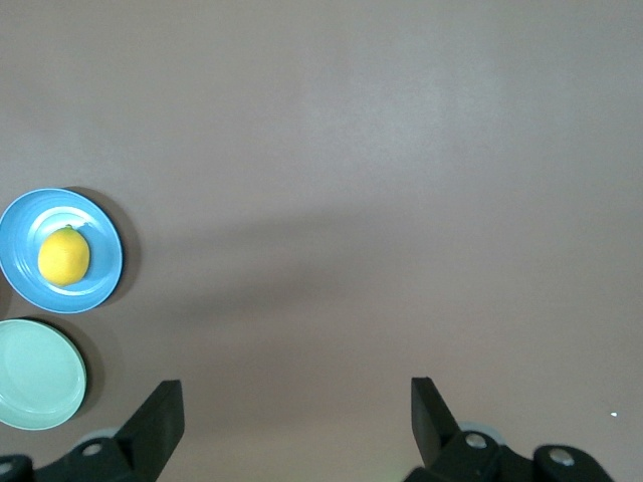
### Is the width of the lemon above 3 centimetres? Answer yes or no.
yes

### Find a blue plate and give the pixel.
(101, 276)

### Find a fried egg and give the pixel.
not in the image

